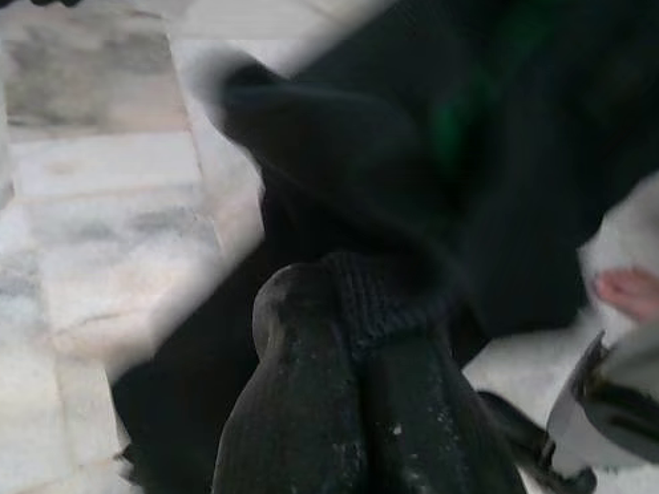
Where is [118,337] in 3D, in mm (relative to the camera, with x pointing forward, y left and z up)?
(750, 309, -133)

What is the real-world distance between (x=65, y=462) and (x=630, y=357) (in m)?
0.67

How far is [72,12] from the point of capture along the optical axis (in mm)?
1003

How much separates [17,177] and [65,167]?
3.06 inches

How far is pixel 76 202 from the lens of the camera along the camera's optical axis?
32.94 inches

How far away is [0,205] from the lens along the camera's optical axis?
82.2cm

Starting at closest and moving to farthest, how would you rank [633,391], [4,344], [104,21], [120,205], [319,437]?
[319,437] → [633,391] → [4,344] → [120,205] → [104,21]

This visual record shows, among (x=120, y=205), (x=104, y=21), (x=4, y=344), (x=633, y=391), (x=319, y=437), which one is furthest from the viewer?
(x=104, y=21)

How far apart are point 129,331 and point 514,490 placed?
772mm

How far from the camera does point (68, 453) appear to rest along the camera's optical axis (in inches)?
26.45

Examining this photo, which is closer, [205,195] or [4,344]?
[4,344]

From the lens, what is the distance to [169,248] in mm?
821

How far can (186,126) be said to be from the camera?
919 millimetres

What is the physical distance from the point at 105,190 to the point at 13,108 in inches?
9.61

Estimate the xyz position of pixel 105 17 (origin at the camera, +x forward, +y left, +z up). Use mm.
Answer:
(1004, 429, 437)

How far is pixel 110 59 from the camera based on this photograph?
965 mm

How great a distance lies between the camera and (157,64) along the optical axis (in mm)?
969

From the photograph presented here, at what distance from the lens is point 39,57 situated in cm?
95.2

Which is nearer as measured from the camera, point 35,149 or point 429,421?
point 429,421

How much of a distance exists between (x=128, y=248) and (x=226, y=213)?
0.541ft

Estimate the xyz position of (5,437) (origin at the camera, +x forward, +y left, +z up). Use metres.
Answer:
(0.670, 0.436, -0.257)

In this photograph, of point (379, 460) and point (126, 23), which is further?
point (126, 23)

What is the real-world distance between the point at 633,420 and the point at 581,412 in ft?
0.14
